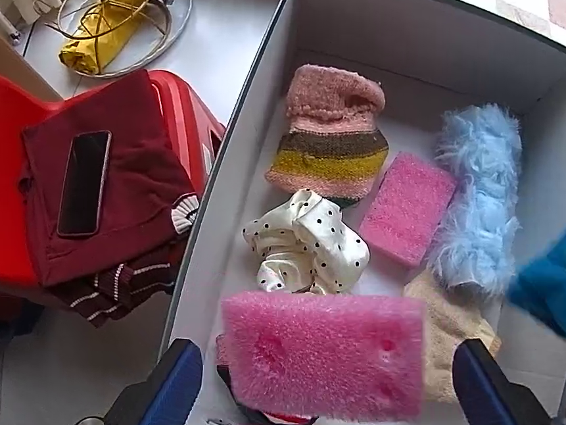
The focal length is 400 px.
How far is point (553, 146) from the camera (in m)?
0.25
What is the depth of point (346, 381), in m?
0.10
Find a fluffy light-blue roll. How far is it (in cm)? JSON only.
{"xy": [476, 146], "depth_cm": 25.1}
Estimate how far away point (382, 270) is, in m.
0.27
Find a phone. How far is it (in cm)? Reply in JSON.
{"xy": [90, 149], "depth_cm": 52.2}
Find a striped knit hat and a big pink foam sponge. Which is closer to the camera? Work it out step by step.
Striped knit hat: at (330, 152), depth ≈ 24.3 cm
Big pink foam sponge: at (302, 354), depth ≈ 10.1 cm
Comparison: 10.1 < 24.3
Closer: big pink foam sponge
